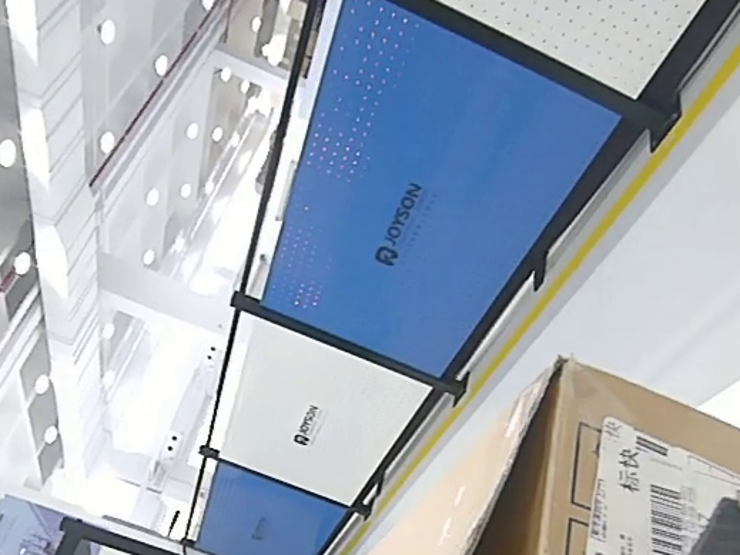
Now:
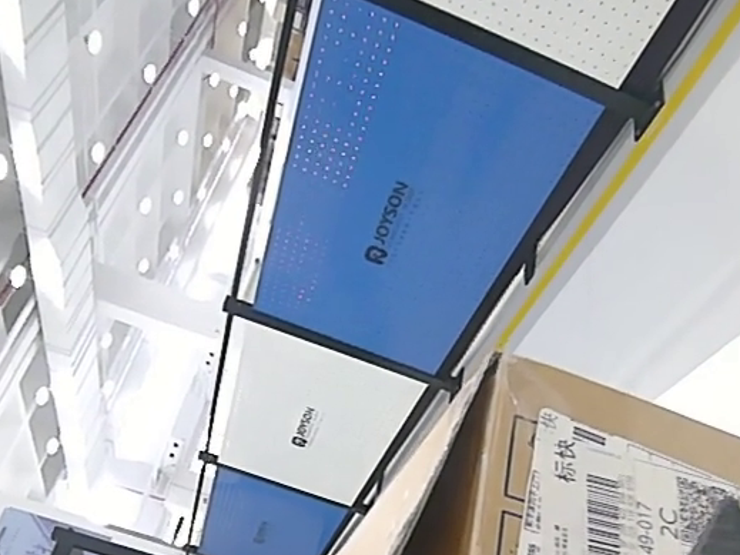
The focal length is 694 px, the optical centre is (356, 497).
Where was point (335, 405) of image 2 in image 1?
[339, 404]
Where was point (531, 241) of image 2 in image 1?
[542, 247]
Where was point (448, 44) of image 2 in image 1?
[467, 48]
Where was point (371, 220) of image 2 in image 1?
[382, 220]
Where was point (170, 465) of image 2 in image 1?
[168, 458]
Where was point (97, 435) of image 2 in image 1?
[96, 426]
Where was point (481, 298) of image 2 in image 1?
[490, 303]
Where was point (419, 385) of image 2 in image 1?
[424, 388]
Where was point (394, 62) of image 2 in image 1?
[412, 63]
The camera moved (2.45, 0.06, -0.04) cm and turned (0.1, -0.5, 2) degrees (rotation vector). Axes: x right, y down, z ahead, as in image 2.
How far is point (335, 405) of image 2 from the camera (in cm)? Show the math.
Same point in image 1: (339, 404)
Lens distortion: small
With the camera's turn undone = (339, 404) rotated by (-0.1, 0.5, -2) degrees = (342, 406)
Parallax in x = 342 − 335 = 7 px, too small to triangulate
Depth by eye ≈ 344.4 cm
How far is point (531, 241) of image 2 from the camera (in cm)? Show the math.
Same point in image 1: (542, 247)
Lens distortion: too large to triangulate
Depth by eye ≈ 257.5 cm
